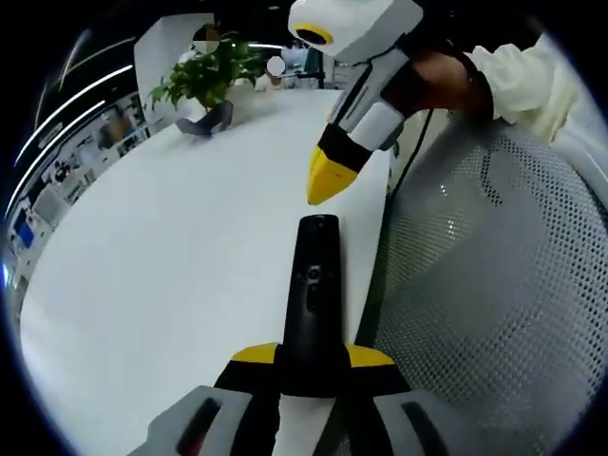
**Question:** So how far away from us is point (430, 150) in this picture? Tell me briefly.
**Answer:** Somewhere near 17.1 centimeters.

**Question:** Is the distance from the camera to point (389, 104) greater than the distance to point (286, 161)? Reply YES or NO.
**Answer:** NO

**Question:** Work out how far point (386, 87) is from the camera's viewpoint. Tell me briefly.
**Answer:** Maybe 8.1 centimeters.

